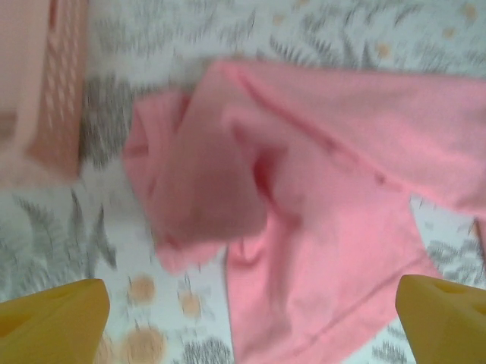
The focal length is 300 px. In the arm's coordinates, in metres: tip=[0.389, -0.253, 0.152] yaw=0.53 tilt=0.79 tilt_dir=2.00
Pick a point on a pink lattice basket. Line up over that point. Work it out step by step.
Pink lattice basket: pixel (42, 36)
Spot straight below the gripper: (233, 286)
Error right in the image ≈ -0.119 m
Error up in the image ≈ 0.145 m
Image right, in the arm's axes = (cos(yaw), sin(yaw)) = (cos(0.53), sin(0.53)) = (0.863, 0.506)
Image up, in the arm's axes = (-sin(yaw), cos(yaw)) = (-0.506, 0.863)
Move = error right * image right + error up * image up = -0.119 * (0.863, 0.506) + 0.145 * (-0.506, 0.863) = (-0.176, 0.065) m
Target = tip + move = (0.389, -0.253) + (-0.176, 0.065) = (0.213, -0.188) m
Length of the move = sqrt((-0.176)^2 + 0.065^2) = 0.188 m
Lined up before the move (within 0.02 m)? 0.188 >= 0.02, so no
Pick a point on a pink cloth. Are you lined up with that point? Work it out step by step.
Pink cloth: pixel (291, 166)
Spot straight below the gripper: (233, 286)
Error right in the image ≈ 0.042 m
Error up in the image ≈ 0.086 m
Image right, in the arm's axes = (cos(yaw), sin(yaw)) = (cos(0.53), sin(0.53)) = (0.863, 0.506)
Image up, in the arm's axes = (-sin(yaw), cos(yaw)) = (-0.506, 0.863)
Move = error right * image right + error up * image up = 0.042 * (0.863, 0.506) + 0.086 * (-0.506, 0.863) = (-0.007, 0.095) m
Target = tip + move = (0.389, -0.253) + (-0.007, 0.095) = (0.382, -0.158) m
Length of the move = sqrt((-0.007)^2 + 0.095^2) = 0.095 m
Lined up (within 0.02 m)? 0.095 >= 0.02, so no
